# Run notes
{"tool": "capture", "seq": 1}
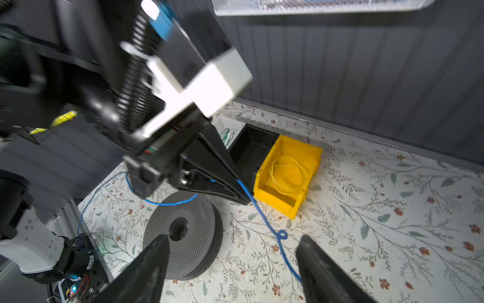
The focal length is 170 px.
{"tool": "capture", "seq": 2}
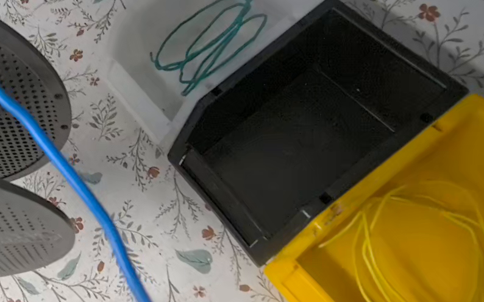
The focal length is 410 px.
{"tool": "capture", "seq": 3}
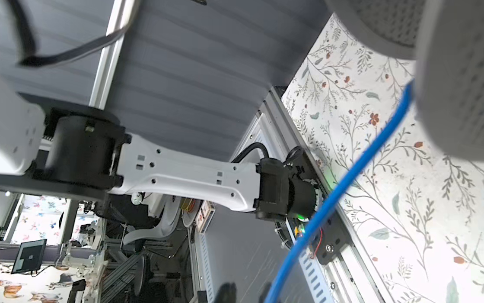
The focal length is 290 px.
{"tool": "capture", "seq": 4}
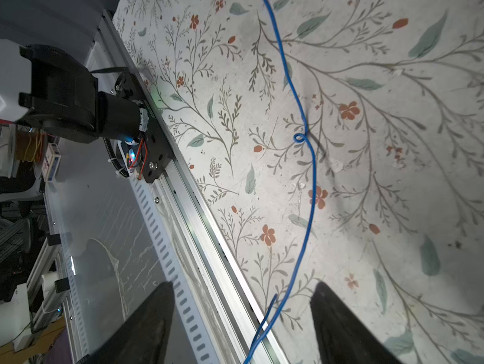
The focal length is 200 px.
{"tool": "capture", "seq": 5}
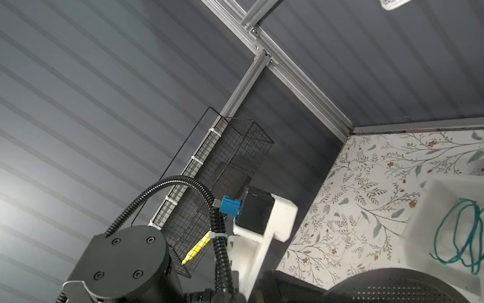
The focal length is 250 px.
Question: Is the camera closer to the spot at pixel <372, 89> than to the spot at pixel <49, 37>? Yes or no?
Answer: no

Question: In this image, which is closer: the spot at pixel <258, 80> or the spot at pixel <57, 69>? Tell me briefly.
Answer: The spot at pixel <57, 69>.

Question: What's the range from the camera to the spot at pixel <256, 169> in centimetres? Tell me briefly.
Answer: Roughly 76.2cm.

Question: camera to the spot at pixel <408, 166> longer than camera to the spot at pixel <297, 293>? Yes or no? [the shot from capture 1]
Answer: yes

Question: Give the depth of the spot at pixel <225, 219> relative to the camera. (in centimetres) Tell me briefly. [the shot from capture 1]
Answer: Approximately 48.8cm.

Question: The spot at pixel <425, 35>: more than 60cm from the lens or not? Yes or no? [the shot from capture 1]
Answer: no

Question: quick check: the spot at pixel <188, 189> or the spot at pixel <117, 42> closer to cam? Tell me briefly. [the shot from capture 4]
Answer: The spot at pixel <188, 189>.

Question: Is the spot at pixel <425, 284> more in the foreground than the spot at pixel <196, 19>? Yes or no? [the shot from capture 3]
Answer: yes

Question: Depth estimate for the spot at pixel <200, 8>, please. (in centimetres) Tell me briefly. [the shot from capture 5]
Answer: Looks like 69.8cm.

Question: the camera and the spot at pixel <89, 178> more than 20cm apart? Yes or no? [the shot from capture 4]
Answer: yes

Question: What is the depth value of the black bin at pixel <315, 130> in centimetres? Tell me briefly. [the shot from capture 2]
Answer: That's 43.2cm.

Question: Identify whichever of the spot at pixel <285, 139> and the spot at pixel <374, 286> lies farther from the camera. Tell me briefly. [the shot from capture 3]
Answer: I'd go with the spot at pixel <285, 139>.

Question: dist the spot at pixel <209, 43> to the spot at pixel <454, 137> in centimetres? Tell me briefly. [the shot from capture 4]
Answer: roughly 26.8cm

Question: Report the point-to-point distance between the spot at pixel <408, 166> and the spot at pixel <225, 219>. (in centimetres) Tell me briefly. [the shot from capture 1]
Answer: I'd say 49.9cm.

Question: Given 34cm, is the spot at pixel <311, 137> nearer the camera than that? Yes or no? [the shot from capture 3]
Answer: no

